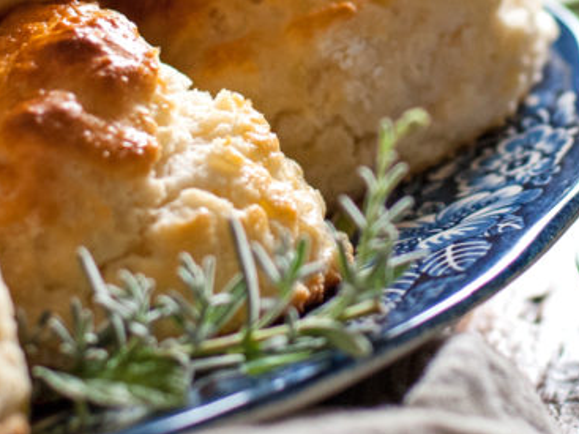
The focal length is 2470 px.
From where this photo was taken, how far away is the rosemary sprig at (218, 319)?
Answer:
14.2 inches
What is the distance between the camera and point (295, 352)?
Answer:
14.2 inches
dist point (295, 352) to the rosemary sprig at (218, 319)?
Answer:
0.5 inches
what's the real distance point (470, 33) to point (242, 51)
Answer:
1.7 inches
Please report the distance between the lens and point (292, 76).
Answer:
16.9 inches
